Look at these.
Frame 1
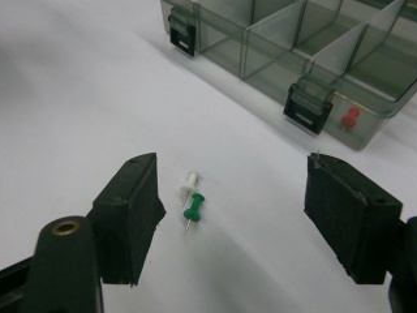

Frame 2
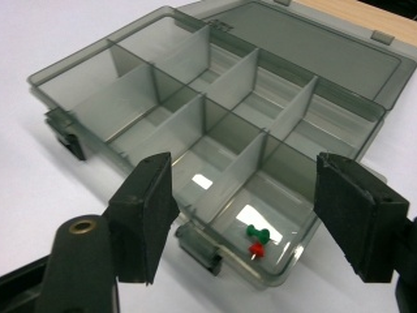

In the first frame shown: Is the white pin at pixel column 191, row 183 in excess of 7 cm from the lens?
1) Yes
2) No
1) Yes
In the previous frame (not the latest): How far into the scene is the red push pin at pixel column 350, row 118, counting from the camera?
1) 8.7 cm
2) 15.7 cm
2) 15.7 cm
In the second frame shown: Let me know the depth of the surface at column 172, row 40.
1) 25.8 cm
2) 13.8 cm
1) 25.8 cm
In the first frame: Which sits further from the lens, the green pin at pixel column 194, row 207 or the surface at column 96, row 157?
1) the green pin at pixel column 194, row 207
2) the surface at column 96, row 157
2) the surface at column 96, row 157
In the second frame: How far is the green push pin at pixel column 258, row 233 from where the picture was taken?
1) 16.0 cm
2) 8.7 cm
1) 16.0 cm
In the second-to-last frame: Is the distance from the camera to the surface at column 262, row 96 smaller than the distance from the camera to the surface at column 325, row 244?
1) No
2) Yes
1) No
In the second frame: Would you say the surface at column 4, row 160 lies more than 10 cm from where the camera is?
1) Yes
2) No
1) Yes
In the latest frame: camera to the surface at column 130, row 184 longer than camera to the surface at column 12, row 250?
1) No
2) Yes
1) No
